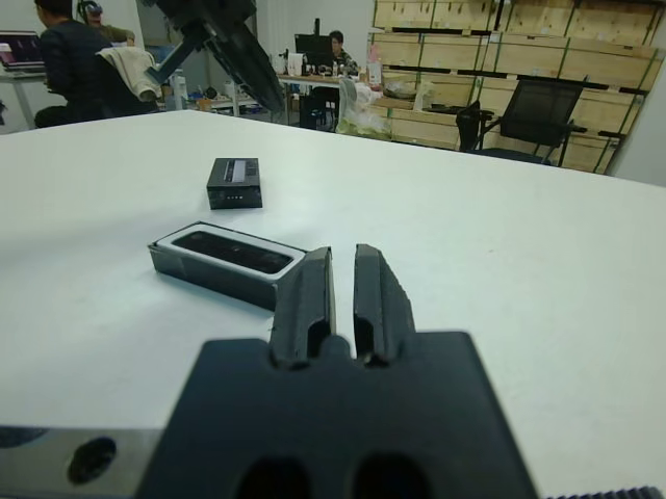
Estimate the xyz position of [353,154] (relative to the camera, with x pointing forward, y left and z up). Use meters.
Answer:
(0.563, -0.017, 0.205)

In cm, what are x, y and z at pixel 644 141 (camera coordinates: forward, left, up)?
(186.3, -187.0, 77.8)

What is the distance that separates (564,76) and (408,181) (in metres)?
2.342

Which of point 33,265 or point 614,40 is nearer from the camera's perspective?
point 33,265

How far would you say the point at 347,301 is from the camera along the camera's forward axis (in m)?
0.213

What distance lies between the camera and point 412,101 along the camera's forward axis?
2.638 m

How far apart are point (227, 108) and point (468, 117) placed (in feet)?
10.202

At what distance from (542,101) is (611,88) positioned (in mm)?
455

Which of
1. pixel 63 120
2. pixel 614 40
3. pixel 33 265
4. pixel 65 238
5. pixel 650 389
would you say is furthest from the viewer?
pixel 614 40

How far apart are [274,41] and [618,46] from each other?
3.620 metres

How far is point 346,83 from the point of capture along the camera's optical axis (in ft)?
7.837

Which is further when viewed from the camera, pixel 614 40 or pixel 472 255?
pixel 614 40

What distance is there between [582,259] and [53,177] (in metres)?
0.598

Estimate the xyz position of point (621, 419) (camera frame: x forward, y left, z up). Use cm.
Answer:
(14.7, -13.5, -7.5)

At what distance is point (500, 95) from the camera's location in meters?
2.256

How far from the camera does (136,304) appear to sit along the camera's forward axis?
19.7 cm

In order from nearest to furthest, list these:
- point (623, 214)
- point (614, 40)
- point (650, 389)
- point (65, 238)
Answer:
point (650, 389), point (65, 238), point (623, 214), point (614, 40)

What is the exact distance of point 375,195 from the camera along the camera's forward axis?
0.390 m

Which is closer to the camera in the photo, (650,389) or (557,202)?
(650,389)

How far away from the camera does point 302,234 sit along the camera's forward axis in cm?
29.3

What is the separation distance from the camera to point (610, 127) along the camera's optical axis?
1.997m

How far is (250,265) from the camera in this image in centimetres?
20.4

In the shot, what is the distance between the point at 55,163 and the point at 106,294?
0.369 meters
